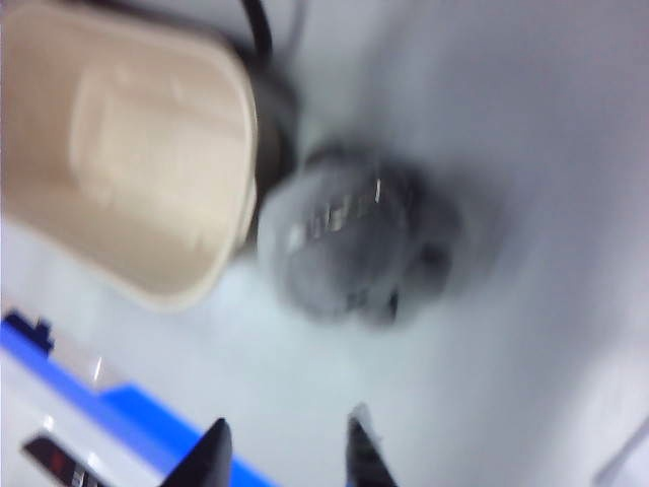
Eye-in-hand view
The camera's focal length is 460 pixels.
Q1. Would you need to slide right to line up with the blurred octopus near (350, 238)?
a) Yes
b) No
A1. a) Yes

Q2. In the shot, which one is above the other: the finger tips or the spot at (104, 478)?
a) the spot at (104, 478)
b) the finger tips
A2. b) the finger tips

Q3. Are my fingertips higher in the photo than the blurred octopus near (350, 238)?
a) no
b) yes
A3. a) no

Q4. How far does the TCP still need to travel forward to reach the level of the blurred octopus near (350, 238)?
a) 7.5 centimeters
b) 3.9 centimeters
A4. a) 7.5 centimeters

